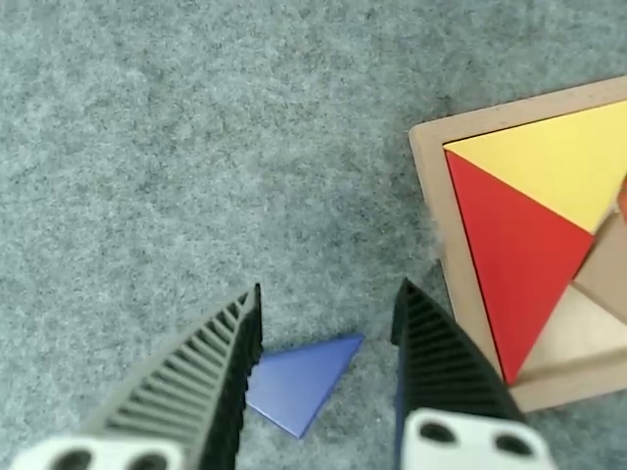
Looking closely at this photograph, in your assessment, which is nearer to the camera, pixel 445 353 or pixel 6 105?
pixel 445 353

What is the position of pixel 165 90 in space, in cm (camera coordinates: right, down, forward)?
(-6.6, -6.4, 19.7)

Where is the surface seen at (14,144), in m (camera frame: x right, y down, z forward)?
(-0.134, -0.041, 0.198)

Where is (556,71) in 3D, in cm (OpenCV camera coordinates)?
(10.6, -7.1, 19.3)

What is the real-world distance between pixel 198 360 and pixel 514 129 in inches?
6.12

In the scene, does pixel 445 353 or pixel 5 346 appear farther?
pixel 5 346

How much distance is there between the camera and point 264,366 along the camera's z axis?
0.18 metres

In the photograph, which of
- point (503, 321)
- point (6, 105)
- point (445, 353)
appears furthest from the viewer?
point (6, 105)

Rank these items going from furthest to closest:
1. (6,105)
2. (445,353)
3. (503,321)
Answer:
(6,105) > (503,321) > (445,353)

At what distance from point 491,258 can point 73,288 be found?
0.580ft

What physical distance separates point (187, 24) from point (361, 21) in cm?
7.7

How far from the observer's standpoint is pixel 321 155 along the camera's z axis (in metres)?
0.19

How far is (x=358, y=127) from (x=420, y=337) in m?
0.12

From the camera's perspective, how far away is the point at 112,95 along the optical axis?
19.8cm

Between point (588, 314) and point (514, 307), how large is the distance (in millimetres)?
33

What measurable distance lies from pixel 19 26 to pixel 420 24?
18.3 cm

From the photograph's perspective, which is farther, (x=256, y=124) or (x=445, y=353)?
(x=256, y=124)

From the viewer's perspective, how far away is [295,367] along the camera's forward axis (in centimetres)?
17.9

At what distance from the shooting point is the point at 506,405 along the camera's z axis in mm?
81

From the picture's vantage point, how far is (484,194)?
18.1 cm

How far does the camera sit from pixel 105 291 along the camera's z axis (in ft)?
0.63

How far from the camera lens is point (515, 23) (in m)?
0.20

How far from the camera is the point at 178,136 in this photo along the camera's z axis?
7.69 inches
